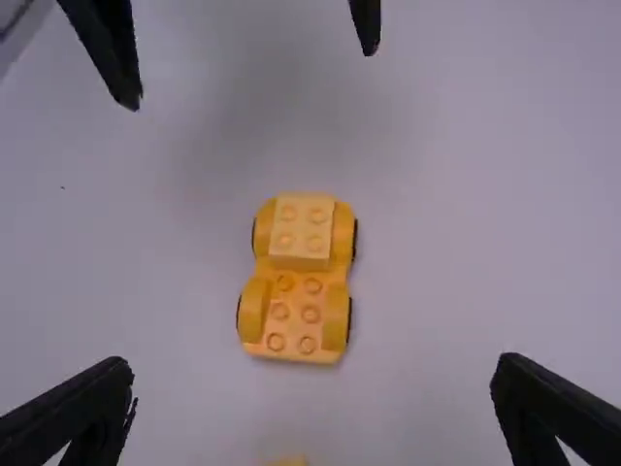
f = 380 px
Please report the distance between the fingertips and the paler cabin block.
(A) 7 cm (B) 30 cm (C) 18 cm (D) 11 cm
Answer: (D) 11 cm
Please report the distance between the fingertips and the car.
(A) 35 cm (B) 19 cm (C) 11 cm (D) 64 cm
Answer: (C) 11 cm
